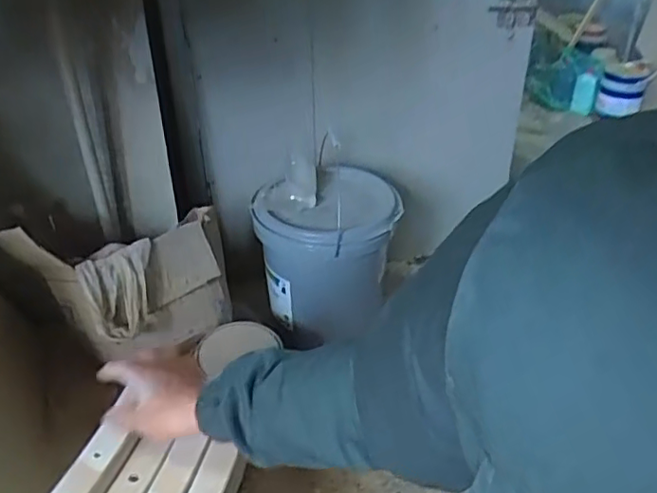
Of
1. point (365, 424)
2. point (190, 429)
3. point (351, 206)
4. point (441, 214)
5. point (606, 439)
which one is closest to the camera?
point (606, 439)

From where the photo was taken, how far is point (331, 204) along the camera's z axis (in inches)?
52.04

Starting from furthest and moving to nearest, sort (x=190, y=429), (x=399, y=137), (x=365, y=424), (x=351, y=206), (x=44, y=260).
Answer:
1. (x=399, y=137)
2. (x=351, y=206)
3. (x=44, y=260)
4. (x=190, y=429)
5. (x=365, y=424)

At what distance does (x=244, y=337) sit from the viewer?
1258mm

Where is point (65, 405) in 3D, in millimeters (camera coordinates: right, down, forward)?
(-516, 312, 1180)

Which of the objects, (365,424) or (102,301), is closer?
(365,424)

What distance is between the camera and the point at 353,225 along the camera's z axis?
1243 millimetres

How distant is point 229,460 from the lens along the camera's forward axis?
692mm

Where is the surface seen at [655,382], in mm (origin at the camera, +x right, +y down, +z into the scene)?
(97, 41, 179)

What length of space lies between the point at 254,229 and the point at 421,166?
58.5cm

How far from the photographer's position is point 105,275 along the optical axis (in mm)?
1085

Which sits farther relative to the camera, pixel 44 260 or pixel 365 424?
pixel 44 260

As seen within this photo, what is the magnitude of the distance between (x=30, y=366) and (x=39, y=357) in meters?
0.027

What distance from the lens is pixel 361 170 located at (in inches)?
58.22

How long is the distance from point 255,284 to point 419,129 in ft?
2.060

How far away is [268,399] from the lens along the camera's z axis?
563 millimetres

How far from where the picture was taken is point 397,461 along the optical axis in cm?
47.2

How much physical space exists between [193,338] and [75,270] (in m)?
0.272

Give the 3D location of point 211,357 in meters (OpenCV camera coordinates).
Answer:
(-0.236, 0.225, 1.214)

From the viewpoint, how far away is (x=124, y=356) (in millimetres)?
1094

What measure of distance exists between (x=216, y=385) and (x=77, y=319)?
65.5 centimetres

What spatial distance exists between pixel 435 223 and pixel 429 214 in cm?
5.1

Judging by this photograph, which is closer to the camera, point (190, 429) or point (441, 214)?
point (190, 429)
